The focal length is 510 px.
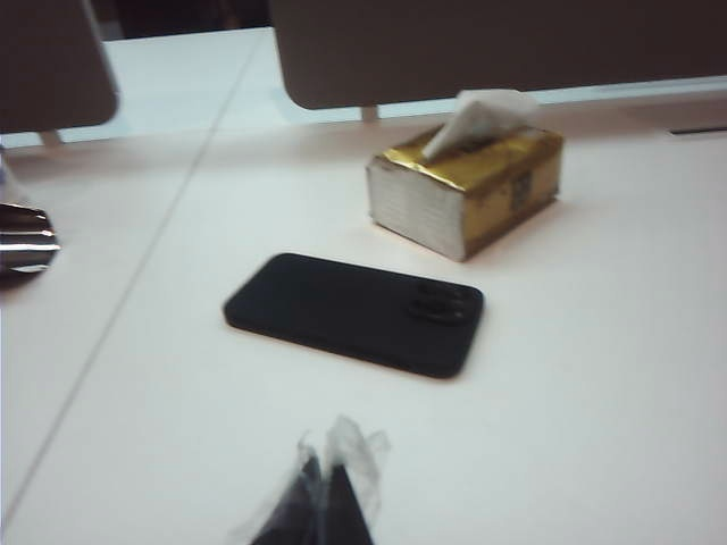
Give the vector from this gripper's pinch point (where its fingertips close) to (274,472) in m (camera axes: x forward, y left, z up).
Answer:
(0.151, 0.038, -0.057)

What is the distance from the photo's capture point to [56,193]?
535 mm

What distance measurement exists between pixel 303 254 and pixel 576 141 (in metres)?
0.338

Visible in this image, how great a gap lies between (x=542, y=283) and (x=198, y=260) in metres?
0.261

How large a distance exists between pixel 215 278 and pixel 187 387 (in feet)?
0.361

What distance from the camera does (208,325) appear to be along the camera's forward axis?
0.342m

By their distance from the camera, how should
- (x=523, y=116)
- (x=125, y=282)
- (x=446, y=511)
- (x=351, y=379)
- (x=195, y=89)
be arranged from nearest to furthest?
1. (x=446, y=511)
2. (x=351, y=379)
3. (x=125, y=282)
4. (x=523, y=116)
5. (x=195, y=89)

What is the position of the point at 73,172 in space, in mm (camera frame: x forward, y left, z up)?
(581, 336, 114)

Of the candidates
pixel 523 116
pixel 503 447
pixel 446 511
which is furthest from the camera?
pixel 523 116

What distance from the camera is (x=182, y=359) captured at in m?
0.316

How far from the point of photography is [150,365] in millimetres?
314

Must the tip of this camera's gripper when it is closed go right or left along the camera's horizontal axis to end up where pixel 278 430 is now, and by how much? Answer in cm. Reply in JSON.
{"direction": "left", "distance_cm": 3.9}

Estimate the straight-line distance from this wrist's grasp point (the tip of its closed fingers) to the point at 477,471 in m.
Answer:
0.165

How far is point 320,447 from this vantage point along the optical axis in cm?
25.6

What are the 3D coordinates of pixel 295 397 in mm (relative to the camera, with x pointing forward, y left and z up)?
(284, 43, -68)

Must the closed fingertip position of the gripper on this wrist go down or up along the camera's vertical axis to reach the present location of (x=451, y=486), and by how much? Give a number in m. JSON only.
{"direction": "down", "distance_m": 0.058}

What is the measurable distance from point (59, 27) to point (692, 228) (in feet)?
2.143

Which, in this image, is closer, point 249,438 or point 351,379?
point 249,438

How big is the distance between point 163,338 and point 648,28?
62.7cm

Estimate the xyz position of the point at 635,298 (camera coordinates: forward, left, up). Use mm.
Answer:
(335, -170, -16)

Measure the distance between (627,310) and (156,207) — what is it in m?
0.413

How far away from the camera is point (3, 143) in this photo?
0.667m

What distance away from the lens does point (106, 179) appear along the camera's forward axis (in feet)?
1.824

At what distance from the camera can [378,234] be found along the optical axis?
0.424 m

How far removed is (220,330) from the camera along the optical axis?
0.335 meters

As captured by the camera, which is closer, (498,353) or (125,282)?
(498,353)

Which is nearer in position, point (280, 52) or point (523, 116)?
point (523, 116)
